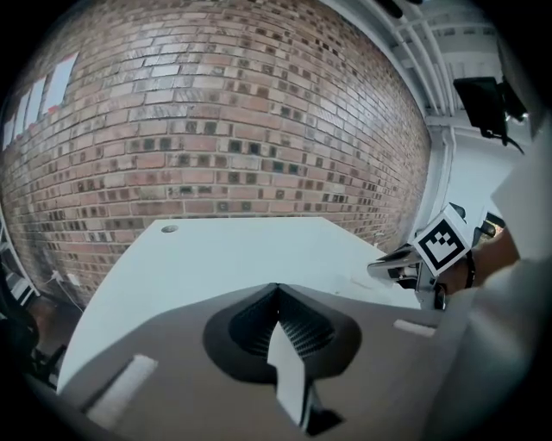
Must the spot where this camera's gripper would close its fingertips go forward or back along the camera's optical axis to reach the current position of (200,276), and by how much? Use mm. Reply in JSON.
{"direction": "forward", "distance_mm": 116}

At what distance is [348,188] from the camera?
74.1 centimetres

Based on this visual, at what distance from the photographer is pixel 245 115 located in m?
0.41

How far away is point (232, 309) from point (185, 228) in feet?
1.39

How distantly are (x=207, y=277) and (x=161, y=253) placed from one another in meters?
0.15

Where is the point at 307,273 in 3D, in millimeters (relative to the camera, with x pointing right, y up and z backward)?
(74, -122, -277)

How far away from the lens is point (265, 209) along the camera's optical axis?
1.926 ft

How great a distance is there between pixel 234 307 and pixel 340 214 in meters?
0.87

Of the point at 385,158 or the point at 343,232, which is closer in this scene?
the point at 343,232

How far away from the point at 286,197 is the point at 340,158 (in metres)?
0.39

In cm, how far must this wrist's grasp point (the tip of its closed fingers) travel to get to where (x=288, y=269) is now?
18.6

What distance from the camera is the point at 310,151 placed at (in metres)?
0.56

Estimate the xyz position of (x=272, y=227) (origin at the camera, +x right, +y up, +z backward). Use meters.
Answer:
(-0.007, -0.030, -0.490)

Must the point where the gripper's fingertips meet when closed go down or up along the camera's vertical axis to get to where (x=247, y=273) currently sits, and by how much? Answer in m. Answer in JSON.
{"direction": "down", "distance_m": 0.059}

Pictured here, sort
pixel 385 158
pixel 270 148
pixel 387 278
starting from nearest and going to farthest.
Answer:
pixel 387 278
pixel 270 148
pixel 385 158

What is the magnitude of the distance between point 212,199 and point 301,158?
16.88 inches

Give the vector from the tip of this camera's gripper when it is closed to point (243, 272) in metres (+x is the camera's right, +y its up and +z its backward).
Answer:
(-0.073, -0.058, -0.147)

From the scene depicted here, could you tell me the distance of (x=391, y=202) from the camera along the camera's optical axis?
1.07 m

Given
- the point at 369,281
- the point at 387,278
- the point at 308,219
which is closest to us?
the point at 387,278

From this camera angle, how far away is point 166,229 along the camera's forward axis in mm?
358

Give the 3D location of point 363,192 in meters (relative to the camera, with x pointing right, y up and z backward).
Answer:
(0.640, 0.198, -0.820)

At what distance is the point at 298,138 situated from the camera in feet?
1.70

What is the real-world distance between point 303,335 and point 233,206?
51.3 cm

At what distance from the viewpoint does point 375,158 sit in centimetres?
75.4

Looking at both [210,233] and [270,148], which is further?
[270,148]

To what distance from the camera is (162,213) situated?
41.9 cm

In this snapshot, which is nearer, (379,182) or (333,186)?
(333,186)
